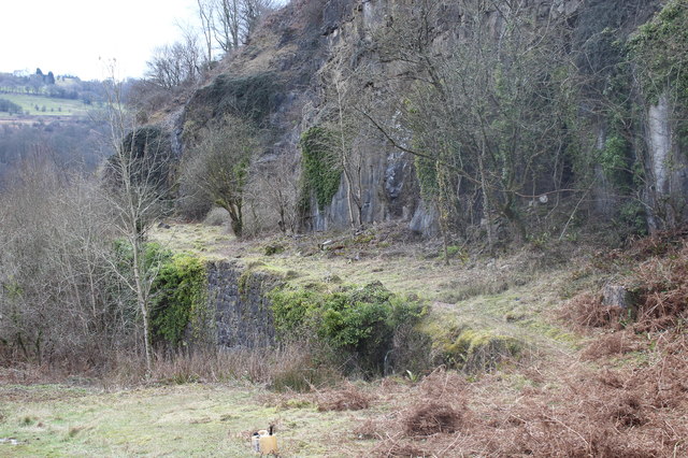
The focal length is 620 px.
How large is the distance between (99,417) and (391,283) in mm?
6836

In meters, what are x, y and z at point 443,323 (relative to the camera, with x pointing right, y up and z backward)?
(1.47, -1.39, -9.19)

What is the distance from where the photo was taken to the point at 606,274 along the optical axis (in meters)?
9.66

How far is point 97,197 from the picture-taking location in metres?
19.8

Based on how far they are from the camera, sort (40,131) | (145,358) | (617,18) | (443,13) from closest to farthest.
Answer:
(617,18) → (145,358) → (443,13) → (40,131)

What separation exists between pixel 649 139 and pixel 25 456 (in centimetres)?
1098

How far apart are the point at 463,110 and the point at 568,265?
4.37 meters

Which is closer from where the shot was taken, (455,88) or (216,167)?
(455,88)

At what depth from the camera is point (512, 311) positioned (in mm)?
9531

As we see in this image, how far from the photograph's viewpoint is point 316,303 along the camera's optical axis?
11.4 meters

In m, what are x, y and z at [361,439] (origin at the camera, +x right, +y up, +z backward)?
(0.15, -1.74, -5.14)

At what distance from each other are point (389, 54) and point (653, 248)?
28.8 feet

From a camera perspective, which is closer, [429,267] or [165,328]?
[429,267]

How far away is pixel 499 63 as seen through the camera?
13.4 metres

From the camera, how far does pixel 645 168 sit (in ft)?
38.0

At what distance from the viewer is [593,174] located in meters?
12.9

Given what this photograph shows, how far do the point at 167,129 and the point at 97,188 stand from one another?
79.8 ft

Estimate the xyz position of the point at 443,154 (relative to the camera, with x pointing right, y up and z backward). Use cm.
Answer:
(245, 184, -1531)

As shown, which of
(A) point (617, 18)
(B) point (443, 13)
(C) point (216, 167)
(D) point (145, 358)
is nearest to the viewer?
(A) point (617, 18)

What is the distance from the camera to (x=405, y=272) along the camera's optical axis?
1412 centimetres

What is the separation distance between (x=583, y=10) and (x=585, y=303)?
8648 mm

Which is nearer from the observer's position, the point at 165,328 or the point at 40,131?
the point at 165,328

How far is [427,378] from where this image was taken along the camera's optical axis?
7125 mm
